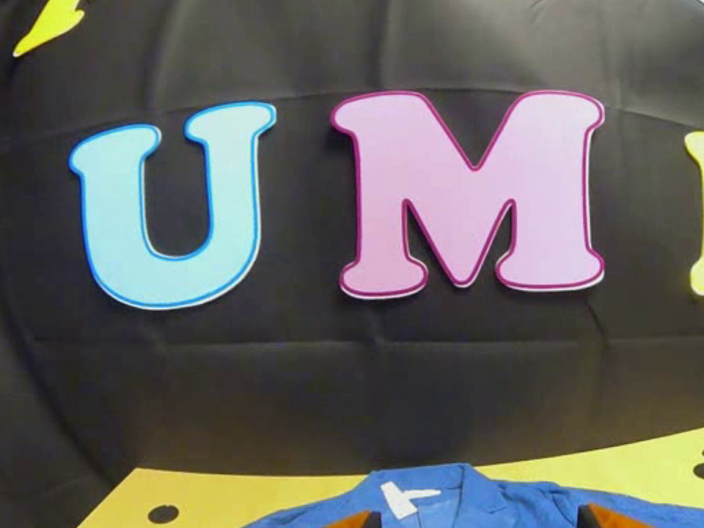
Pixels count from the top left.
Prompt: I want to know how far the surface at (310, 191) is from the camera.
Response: 23.3 in.

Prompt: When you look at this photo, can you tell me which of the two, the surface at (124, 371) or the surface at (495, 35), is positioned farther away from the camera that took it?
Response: The surface at (124, 371).

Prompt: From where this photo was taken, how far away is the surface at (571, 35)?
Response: 20.8 in.

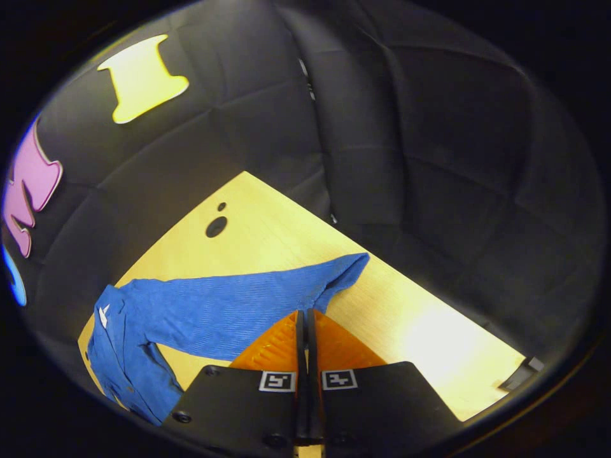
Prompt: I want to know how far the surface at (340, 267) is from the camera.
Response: 8.3 in.

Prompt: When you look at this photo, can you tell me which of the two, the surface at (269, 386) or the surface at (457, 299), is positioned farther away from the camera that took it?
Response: The surface at (457, 299).

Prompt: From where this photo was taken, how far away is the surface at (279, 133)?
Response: 19.6 in.

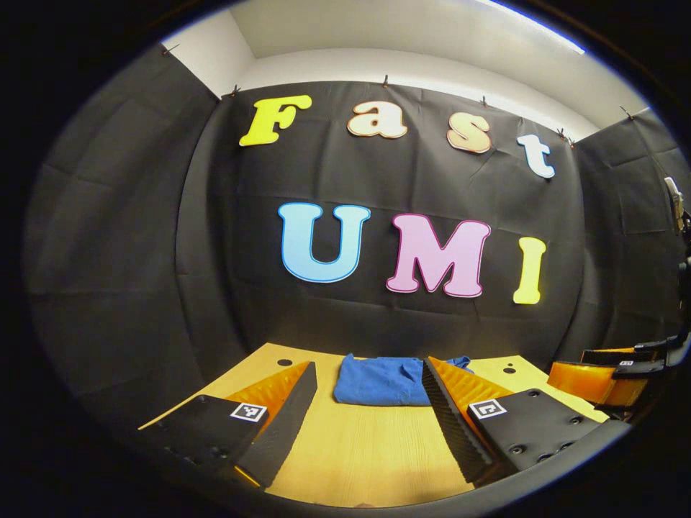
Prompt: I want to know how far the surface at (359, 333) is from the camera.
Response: 31.5 in.

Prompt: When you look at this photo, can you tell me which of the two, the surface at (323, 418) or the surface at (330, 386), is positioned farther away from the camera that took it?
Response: The surface at (330, 386).

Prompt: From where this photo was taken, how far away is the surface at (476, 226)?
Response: 28.7 in.

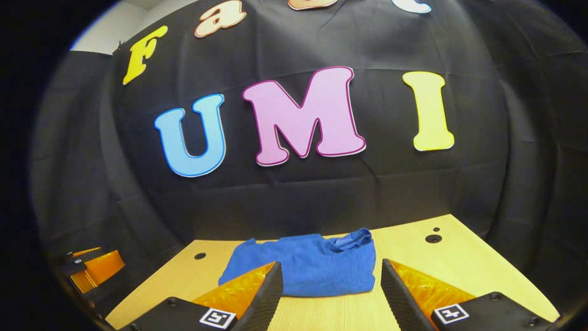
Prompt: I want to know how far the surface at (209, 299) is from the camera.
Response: 3.3 in.

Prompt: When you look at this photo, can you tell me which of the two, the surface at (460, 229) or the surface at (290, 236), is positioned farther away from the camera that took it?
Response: The surface at (290, 236).

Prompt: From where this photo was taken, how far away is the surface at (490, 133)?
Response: 19.4 in.

